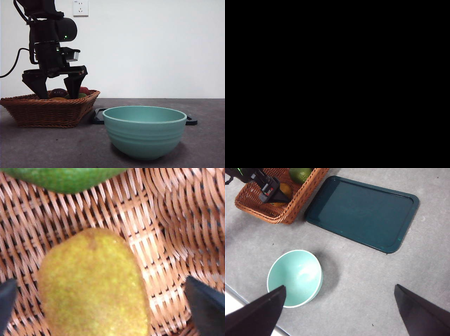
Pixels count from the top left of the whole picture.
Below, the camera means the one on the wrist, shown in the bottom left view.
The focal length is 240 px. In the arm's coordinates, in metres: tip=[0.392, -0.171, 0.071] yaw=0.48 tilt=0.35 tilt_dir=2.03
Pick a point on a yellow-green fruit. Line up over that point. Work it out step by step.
Yellow-green fruit: at (95, 291)
Spot straight below the gripper: (103, 283)
Gap right in the image: about -0.004 m
Gap up in the image: about -0.001 m
Image right, in the arm's axes = (cos(yaw), sin(yaw)) = (cos(0.48), sin(0.48)) = (0.887, 0.462)
Image up, in the arm's axes = (-sin(yaw), cos(yaw)) = (-0.462, 0.887)
Move = gap right * image right + gap up * image up = -0.004 * (0.887, 0.462) + (-0.001) * (-0.462, 0.887) = (-0.003, -0.003) m
Target = tip + move = (0.392, -0.171) + (-0.003, -0.003) = (0.389, -0.174) m
Length of the move = sqrt((-0.003)^2 + (-0.003)^2) = 0.004 m
Lined up before moving (within 0.02 m)? 0.004 < 0.02, so yes
